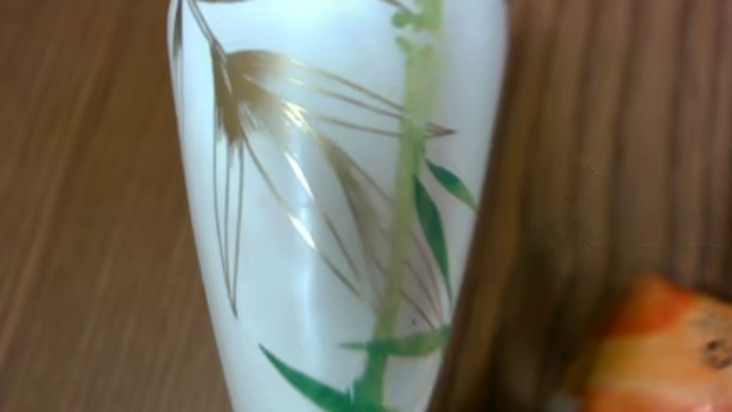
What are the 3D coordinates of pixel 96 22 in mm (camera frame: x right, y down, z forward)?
(-97, -66, 191)

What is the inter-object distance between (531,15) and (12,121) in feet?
0.574

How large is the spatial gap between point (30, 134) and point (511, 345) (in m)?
0.170

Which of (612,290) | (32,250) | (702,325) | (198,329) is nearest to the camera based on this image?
(702,325)

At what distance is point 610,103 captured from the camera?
13.8cm

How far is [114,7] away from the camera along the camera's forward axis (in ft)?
0.626

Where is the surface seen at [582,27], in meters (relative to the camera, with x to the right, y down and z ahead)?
(0.055, -0.046, 0.146)

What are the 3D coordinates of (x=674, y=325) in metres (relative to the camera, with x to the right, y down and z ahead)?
(0.052, 0.020, 0.095)

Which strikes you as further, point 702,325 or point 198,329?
point 198,329

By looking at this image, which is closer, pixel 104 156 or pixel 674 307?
pixel 674 307

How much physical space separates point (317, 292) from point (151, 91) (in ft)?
0.442

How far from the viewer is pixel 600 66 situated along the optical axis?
0.142 m

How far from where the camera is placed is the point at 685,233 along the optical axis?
125 millimetres

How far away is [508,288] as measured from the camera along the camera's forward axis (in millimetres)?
129

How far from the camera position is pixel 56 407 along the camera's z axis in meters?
0.147

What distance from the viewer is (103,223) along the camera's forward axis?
0.534ft

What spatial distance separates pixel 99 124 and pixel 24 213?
0.126 feet

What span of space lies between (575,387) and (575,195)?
0.154ft

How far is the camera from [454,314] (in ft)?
0.428

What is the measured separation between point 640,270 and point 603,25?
0.209 ft

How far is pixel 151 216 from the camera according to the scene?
0.159m

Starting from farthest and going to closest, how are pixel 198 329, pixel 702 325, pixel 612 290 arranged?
pixel 198 329, pixel 612 290, pixel 702 325

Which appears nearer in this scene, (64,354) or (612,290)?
(612,290)
